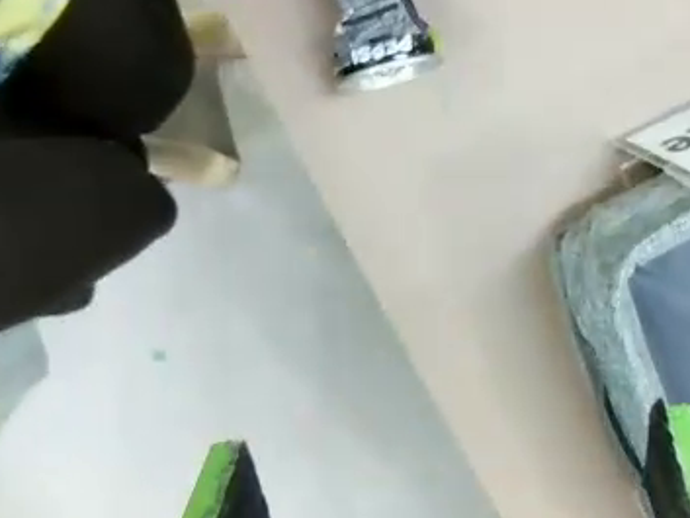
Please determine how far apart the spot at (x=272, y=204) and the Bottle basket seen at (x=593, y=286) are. 97.4 cm
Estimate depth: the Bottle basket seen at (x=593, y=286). 30.8 cm
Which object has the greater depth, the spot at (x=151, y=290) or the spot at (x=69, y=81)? the spot at (x=151, y=290)
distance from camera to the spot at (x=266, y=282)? 125.8 cm
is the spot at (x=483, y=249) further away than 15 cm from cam yes
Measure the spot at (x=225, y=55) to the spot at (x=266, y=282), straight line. 40.6 cm
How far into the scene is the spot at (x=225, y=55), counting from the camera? 120.2 cm
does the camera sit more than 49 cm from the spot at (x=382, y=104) no
